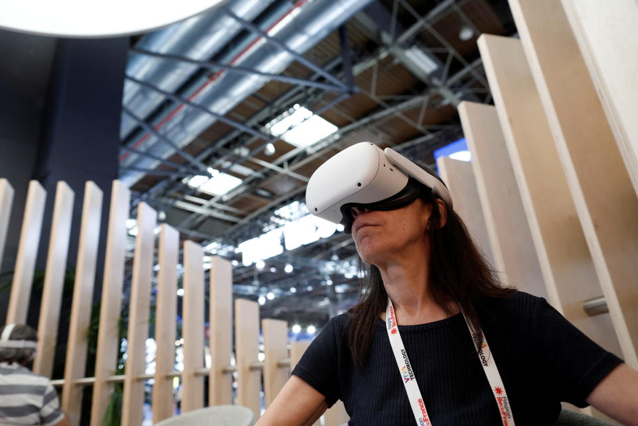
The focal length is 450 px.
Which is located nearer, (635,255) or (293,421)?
(293,421)

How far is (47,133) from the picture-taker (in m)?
3.92

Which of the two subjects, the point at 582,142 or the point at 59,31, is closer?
the point at 582,142

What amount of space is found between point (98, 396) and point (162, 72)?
11.6ft

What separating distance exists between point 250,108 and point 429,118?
2.75 meters

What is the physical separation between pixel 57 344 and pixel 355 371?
298cm

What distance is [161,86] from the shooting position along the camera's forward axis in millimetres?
5165

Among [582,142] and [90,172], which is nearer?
[582,142]

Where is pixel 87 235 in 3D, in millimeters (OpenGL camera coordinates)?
(-1536, -147, -3008)

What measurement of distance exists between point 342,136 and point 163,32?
130 inches

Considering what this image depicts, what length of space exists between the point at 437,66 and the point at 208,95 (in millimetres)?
2804

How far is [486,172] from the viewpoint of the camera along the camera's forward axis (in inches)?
62.8

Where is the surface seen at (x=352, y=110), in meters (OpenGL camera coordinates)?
(0.51, 1.54, -6.80)

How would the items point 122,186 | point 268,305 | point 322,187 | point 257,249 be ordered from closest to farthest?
point 322,187 → point 122,186 → point 257,249 → point 268,305

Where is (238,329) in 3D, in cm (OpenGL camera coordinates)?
(-38, -55, -213)

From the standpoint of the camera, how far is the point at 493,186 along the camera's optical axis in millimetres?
1581

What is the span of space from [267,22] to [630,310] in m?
4.07

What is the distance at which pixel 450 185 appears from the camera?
165 cm

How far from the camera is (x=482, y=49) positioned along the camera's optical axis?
5.28ft

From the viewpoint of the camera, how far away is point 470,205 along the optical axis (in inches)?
67.7

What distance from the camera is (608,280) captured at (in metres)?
1.11

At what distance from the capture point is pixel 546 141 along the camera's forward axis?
1.54 meters

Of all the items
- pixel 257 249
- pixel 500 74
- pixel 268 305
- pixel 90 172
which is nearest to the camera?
pixel 500 74
